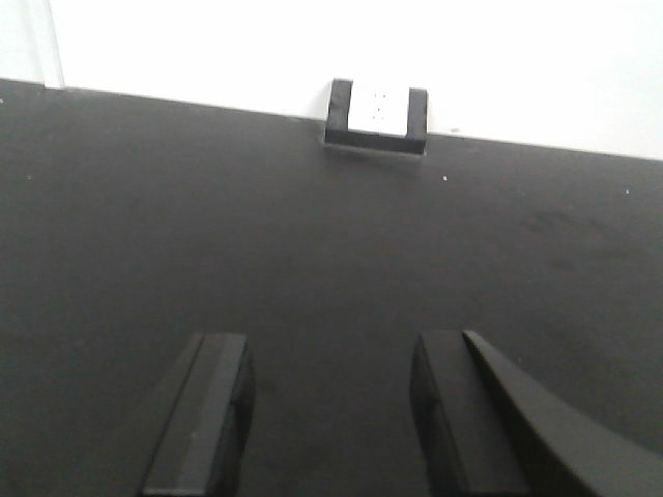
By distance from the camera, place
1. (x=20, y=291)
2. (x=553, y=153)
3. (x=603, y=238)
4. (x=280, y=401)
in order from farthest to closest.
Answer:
(x=553, y=153), (x=603, y=238), (x=20, y=291), (x=280, y=401)

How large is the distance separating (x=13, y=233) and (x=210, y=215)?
19.1cm

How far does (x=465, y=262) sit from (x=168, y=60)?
0.554 metres

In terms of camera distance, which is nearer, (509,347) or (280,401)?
(280,401)

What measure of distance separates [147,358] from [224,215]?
210mm

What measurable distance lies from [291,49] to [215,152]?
20.8 cm

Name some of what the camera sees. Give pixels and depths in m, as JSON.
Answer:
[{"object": "socket", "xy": [377, 112], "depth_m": 0.758}]

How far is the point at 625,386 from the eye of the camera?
1.412 ft

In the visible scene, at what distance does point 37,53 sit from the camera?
0.800 meters

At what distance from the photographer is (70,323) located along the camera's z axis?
425 mm

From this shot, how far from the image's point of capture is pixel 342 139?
753mm

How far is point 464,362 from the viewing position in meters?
0.104

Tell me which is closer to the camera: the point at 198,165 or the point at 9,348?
the point at 9,348

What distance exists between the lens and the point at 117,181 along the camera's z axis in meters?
0.611

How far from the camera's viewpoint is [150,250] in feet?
1.684

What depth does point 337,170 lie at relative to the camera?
0.695 meters

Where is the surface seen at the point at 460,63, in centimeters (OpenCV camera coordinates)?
(19.2, -25.3, 77.0)

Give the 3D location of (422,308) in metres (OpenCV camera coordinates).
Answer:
(0.085, 0.071, 0.483)
